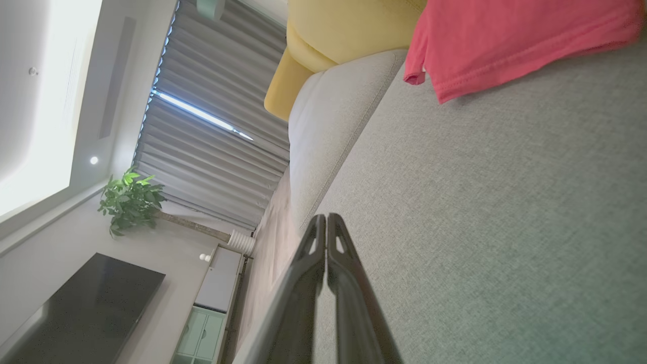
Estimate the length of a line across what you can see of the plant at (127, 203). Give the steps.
Actual size ≈ 79.3 cm
Edges: (105, 215), (162, 185)
Size in the image = sqrt((162 - 105)^2 + (215 - 185)^2) = 64 px
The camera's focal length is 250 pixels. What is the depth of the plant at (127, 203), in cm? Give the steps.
Distance from the camera = focal length * actual size / size in the image = 250 * 79.3 / 64 = 309.8 cm
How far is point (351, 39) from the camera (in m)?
0.790
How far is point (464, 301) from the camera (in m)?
0.145
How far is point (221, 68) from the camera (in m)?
3.201
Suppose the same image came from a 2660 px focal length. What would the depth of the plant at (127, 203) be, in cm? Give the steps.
Distance from the camera = focal length * actual size / size in the image = 2660 * 79.3 / 64 = 3295.9 cm
